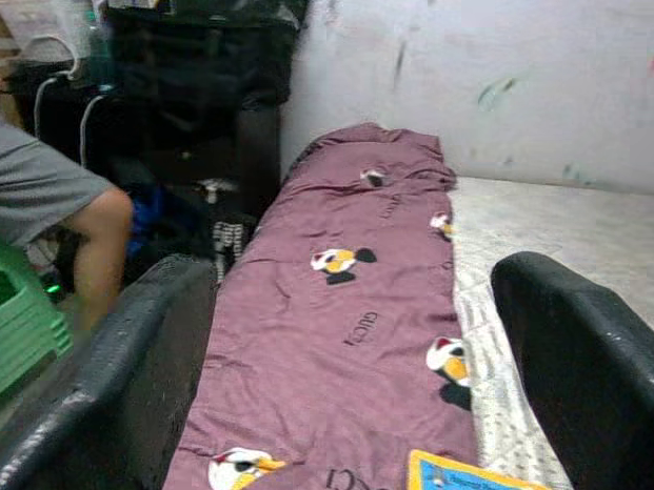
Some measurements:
Operator: If I'm looking through this camera, how far away is the surface at <541, 372>? I need it in mm. Leave out the unit.
Robot: 83
Operator: Please report the distance between the lens and the surface at <226, 79>. I need it in mm. Leave out the unit.
Robot: 1031
Operator: Compare the surface at <501, 452> with the surface at <579, 432>: which one is closer to the camera?
Robot: surface at <579, 432>
Operator: What's the range from the camera to the surface at <147, 15>? I need it in mm. Leave out the unit.
Robot: 1016
Operator: how far away is the surface at <242, 425> from the camera in this shot
I need it in mm. Leave out the unit.
Robot: 497
Operator: What's the z-distance of the surface at <473, 394> from the camera? I need it in mm. Leave out the unit.
Robot: 579
